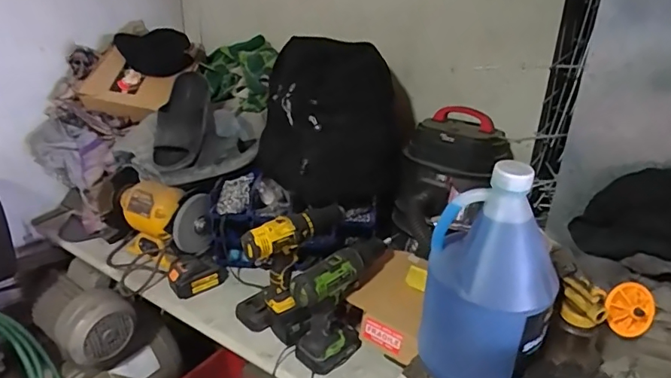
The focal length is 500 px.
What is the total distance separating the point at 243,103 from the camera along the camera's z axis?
4.491 feet

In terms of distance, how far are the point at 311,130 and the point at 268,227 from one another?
1.086 feet

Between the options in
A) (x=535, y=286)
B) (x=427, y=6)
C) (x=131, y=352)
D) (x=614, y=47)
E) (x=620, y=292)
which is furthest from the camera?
(x=131, y=352)

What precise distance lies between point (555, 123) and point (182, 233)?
2.876ft

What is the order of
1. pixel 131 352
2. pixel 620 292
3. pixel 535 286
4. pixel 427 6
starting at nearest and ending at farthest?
pixel 535 286 < pixel 620 292 < pixel 427 6 < pixel 131 352

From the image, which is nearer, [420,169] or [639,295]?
[639,295]

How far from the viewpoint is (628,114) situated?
0.684m

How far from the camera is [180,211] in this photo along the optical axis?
1.224 metres

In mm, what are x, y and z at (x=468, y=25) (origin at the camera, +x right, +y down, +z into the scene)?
(358, -439, 1348)

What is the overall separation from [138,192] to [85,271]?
0.318m

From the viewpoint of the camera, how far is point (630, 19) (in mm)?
644

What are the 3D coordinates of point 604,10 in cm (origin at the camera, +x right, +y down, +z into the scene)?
(35.1, -23.2, 65.1)

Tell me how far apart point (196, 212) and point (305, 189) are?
27.4cm

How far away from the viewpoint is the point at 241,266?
51.56 inches

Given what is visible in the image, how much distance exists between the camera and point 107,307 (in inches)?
51.79

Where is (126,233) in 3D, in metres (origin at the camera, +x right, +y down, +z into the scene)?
(-0.588, 0.126, 1.401)

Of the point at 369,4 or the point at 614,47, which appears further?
the point at 369,4

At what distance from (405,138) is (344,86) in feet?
0.676

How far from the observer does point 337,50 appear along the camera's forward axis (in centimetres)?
126.5

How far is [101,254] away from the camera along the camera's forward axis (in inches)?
55.67

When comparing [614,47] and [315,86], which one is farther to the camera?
[315,86]

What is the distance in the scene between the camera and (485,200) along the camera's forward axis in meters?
0.543

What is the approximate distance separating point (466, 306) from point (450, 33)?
39.24 inches
